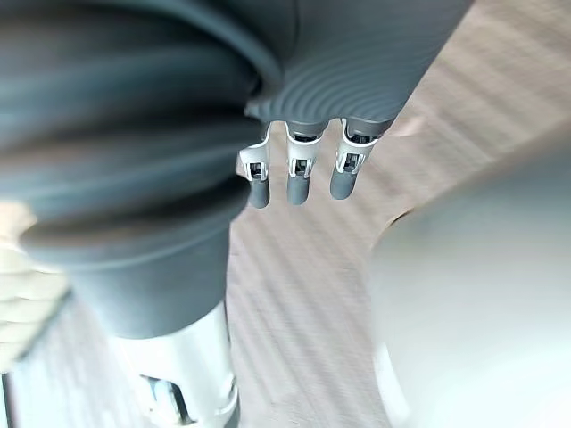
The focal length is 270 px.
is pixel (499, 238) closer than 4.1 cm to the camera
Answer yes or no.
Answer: No
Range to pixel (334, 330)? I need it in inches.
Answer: 26 in
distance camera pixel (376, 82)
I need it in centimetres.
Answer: 7 cm
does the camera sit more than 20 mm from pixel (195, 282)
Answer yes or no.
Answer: Yes
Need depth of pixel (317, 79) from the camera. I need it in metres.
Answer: 0.06 m
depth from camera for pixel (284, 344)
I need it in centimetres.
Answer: 72 cm
